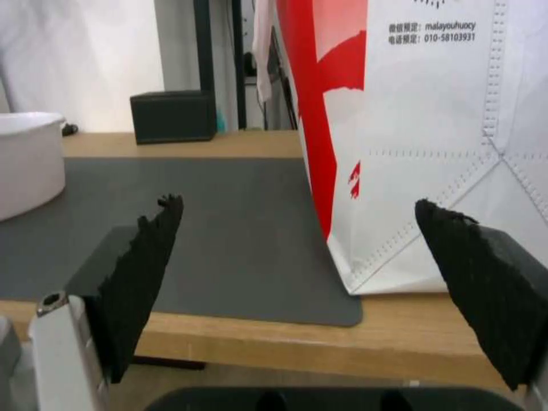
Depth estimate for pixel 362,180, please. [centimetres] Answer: Maybe 24.9 centimetres.
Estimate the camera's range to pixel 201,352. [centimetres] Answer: Maybe 27.4 centimetres.
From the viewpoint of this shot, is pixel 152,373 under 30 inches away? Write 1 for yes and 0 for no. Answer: 0
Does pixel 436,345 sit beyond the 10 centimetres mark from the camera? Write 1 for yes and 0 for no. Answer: 1
